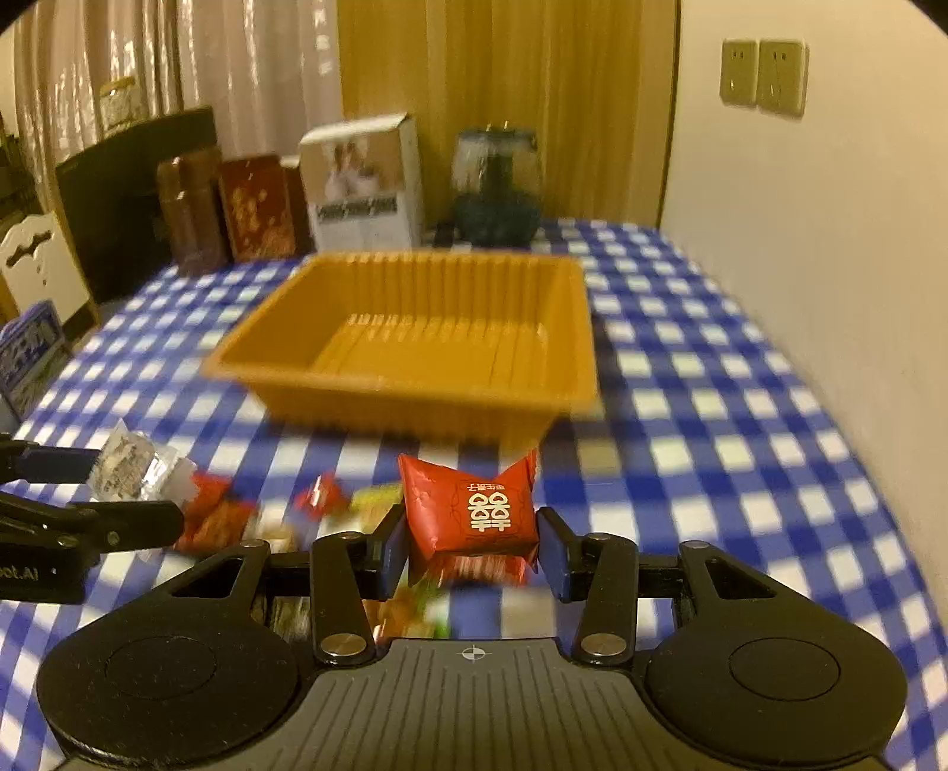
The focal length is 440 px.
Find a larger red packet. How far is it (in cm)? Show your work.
Location: (455, 512)
Opposite edges: (406, 510), (533, 507)
Span in the image = √((533 - 406)² + (510 - 507)²) = 127 px
Real span ≈ 3.9 cm
Depth = focal length × real span / span in the image = 440 × 3.9 / 127 = 13.5 cm
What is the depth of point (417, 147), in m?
0.551
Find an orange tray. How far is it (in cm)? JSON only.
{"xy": [419, 344], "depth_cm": 40.3}
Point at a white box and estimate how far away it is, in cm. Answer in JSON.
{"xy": [360, 169], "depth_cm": 47.5}
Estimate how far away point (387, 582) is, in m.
0.093
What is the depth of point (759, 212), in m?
0.390
